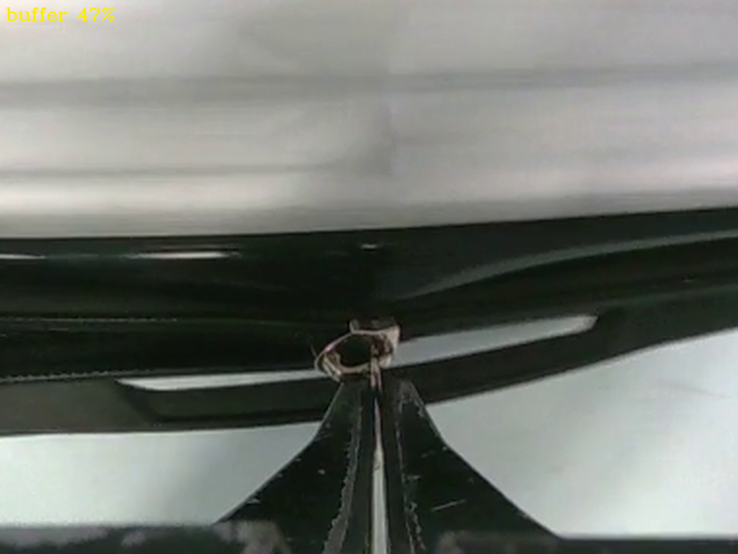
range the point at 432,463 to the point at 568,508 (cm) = 17
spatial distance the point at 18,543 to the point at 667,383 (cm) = 26
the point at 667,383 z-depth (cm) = 27
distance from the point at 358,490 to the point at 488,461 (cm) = 17
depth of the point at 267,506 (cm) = 9
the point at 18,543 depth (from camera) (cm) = 4
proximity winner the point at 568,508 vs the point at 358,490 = point at 358,490
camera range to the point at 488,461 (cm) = 25
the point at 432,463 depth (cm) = 10
